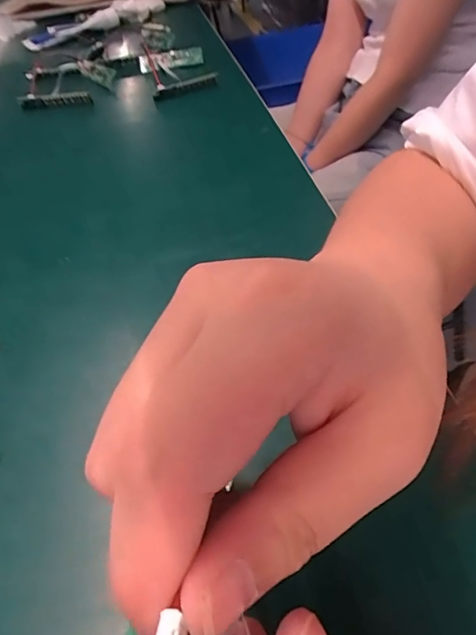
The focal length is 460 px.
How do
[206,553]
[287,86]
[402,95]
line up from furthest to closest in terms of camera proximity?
[287,86] > [402,95] > [206,553]

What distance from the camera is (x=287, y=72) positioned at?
4.197 ft

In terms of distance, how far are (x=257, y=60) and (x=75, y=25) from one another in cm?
51.0

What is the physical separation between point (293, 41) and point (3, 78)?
92.5cm

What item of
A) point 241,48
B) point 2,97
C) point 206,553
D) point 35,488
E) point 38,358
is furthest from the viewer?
point 241,48

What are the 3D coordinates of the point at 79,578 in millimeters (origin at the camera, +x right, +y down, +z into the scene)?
(-63, 103, 184)

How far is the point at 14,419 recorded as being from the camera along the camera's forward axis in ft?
0.785

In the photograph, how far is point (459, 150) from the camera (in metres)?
0.253

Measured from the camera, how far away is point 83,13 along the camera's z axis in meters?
0.900

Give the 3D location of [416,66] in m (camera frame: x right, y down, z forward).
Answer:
(0.247, -0.346, 0.637)

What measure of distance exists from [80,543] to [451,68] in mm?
743

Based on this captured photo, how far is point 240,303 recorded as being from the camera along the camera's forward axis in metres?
0.090

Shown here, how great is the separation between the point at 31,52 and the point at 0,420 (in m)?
0.764

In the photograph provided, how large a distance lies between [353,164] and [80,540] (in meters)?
0.656

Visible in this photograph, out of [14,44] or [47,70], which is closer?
[47,70]

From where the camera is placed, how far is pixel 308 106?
836mm

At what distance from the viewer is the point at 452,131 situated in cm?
25.6

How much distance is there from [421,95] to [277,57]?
70.0cm

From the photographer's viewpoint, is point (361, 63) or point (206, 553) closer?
point (206, 553)

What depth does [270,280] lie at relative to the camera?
0.303 ft

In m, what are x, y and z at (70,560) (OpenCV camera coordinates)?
(-0.068, 0.099, 0.188)

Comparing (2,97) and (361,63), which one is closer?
(2,97)

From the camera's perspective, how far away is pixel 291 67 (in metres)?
1.281
